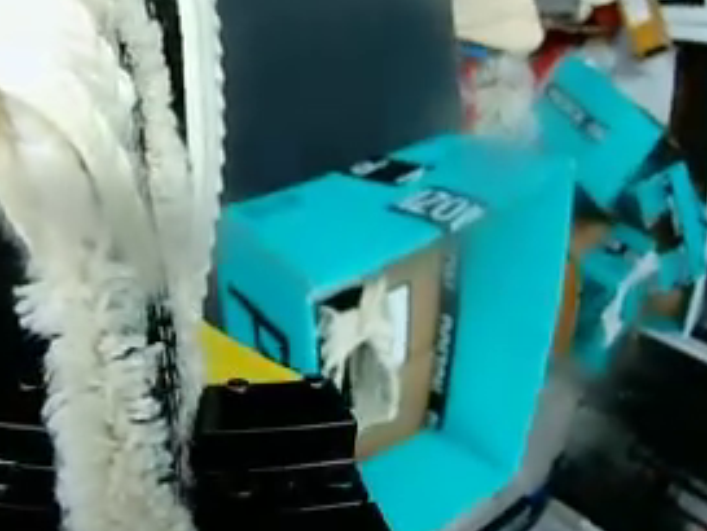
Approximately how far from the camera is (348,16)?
1.485 ft

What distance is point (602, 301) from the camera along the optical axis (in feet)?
4.667

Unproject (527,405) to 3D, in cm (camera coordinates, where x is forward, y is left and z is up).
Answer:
(59.3, -20.4, -16.3)

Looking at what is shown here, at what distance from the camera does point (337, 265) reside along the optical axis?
13.53 inches

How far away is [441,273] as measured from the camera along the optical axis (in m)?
0.639

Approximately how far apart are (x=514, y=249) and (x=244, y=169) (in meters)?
0.288

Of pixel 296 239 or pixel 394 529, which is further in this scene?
pixel 394 529

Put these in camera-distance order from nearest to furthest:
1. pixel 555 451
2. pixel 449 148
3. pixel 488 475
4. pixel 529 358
pixel 449 148, pixel 529 358, pixel 488 475, pixel 555 451

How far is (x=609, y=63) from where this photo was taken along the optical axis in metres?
1.644

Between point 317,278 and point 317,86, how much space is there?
202 millimetres

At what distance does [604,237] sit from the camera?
149.0cm

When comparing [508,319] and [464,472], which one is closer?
[508,319]

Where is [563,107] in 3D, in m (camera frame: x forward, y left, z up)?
(1.550, -0.663, 0.425)

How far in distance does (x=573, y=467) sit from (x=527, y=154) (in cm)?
348.8

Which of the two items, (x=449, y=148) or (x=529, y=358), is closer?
(x=449, y=148)

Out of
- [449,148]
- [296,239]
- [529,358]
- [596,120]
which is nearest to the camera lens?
[296,239]

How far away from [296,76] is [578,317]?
134.2 cm

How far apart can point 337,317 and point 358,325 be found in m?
0.023

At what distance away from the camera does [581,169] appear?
1.480 m

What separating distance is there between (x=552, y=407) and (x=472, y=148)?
262.5 centimetres

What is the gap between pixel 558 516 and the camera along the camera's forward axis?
3.283 m

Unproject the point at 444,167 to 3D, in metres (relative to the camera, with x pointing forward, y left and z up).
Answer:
(0.480, -0.082, 0.082)

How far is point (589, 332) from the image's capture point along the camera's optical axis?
4.958ft
